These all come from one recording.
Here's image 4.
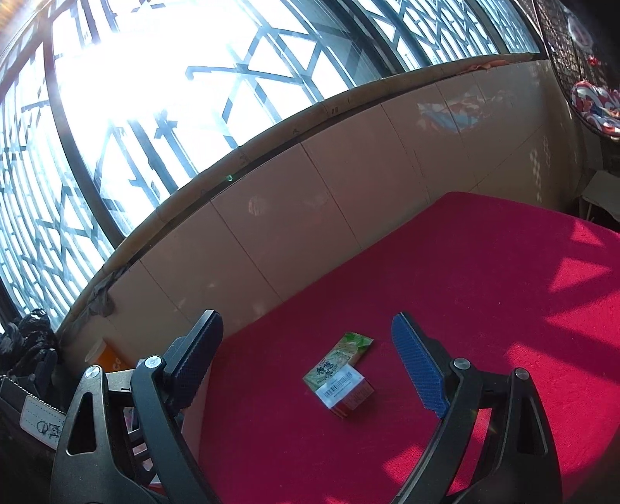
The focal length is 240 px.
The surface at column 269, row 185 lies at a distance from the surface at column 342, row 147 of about 15.9 cm.
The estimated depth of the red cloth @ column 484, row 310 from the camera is 21.3 cm.
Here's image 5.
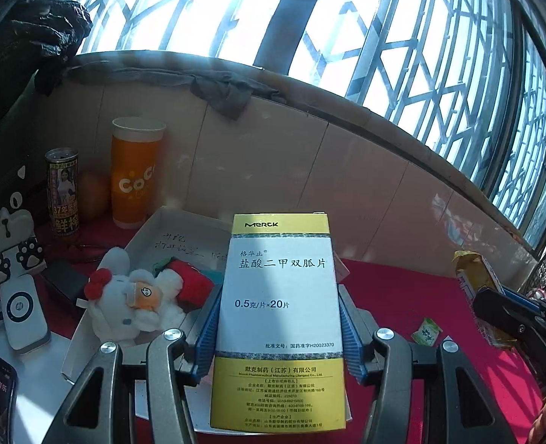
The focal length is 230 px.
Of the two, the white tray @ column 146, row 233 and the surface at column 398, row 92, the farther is the surface at column 398, row 92.
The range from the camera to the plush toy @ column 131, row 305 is 16.6 cm.
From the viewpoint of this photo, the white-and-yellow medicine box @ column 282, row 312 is 9.7 cm away.
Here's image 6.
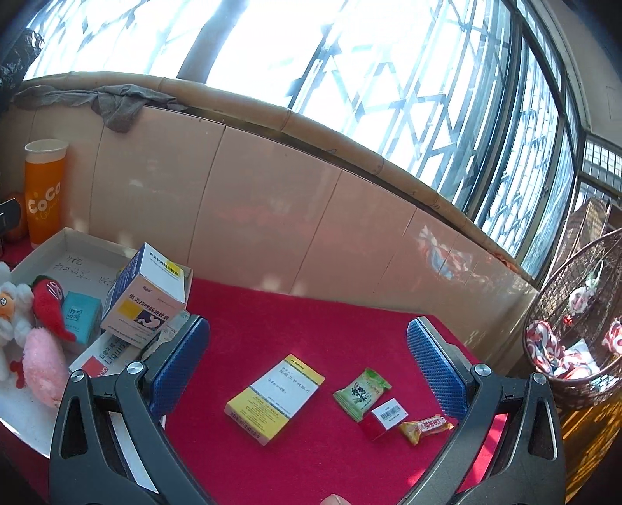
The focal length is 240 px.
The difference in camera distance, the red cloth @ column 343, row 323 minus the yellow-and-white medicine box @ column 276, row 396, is 21.6 cm.
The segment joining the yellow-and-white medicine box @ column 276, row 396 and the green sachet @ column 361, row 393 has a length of 12.4 cm.
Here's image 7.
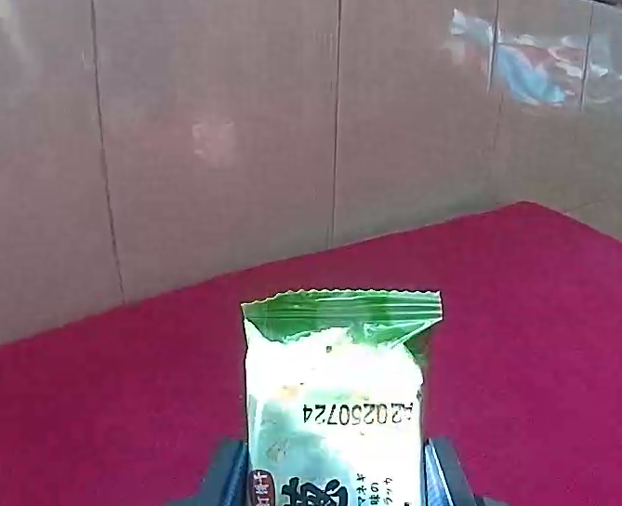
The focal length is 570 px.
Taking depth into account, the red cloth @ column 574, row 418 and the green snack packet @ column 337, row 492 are 26.8 cm apart.
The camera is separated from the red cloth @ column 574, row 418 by 31.7 cm.
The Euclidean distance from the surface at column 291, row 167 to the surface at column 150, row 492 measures 28.4 cm.
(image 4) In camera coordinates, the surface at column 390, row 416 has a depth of 18.5 cm.
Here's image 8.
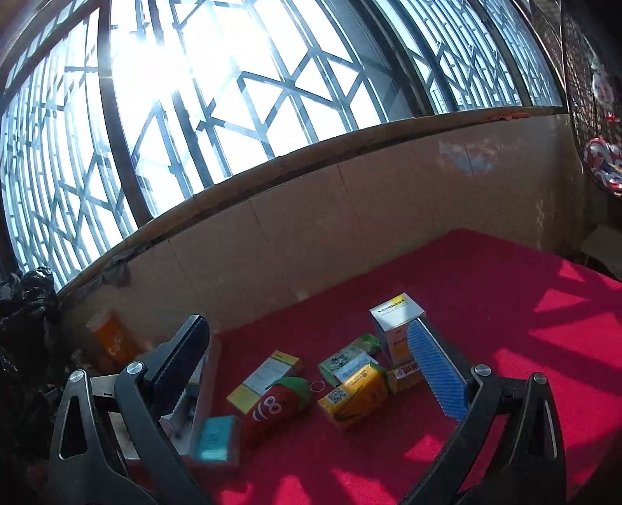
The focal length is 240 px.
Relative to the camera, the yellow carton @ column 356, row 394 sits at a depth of 20.5 cm.
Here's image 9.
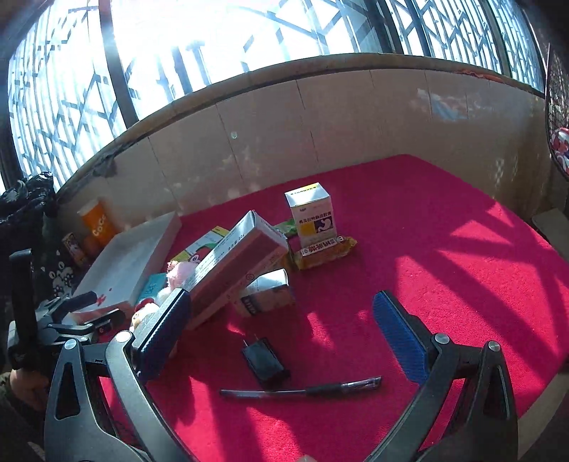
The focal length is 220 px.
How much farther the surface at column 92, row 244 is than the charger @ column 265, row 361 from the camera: 34.3 cm.
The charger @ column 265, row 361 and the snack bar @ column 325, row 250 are 15.4 cm apart.
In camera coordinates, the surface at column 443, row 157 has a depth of 54.7 cm.
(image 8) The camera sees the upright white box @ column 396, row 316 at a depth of 24.5 cm.
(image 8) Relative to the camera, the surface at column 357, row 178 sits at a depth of 49.4 cm.
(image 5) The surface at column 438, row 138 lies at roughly 63.8 cm from the camera.
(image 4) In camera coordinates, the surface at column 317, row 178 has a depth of 43.3 cm.
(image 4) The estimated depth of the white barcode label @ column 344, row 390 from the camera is 20.9 cm.
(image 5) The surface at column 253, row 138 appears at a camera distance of 35.7 cm.
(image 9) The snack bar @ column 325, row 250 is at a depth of 27.4 cm.
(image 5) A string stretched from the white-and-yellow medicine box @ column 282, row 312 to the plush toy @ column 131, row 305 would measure 14.9 cm.
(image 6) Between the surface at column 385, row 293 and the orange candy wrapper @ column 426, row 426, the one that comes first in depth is the orange candy wrapper @ column 426, row 426.
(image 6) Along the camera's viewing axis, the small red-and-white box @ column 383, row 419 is 21.7 cm out.
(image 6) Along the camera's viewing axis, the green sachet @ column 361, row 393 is 27.5 cm out.
